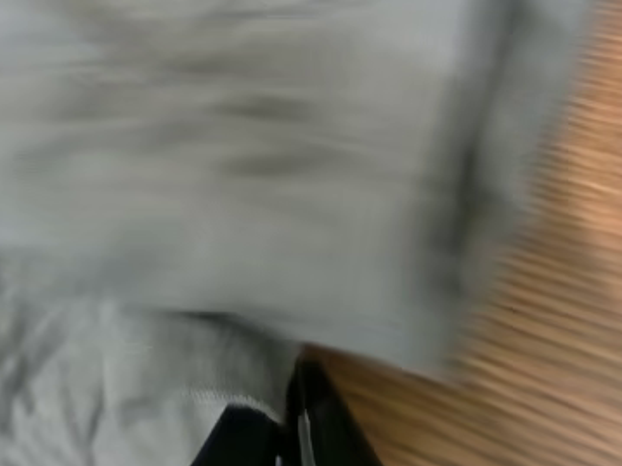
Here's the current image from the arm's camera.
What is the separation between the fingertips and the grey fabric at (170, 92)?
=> 3.2 inches.
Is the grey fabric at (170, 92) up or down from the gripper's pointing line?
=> Up.
